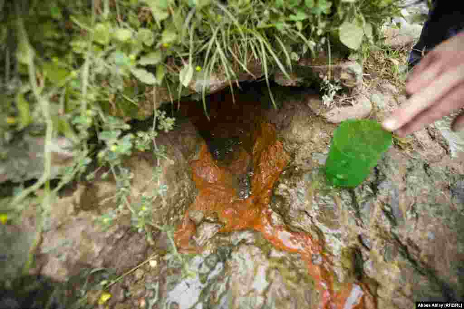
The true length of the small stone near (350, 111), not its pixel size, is 7.6 centimeters.
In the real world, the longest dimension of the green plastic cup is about 10.4 centimeters.
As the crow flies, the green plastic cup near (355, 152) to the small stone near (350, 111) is 9.7 centimeters.
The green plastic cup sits 39.3 centimeters from the camera.
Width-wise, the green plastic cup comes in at 6.8 centimeters.
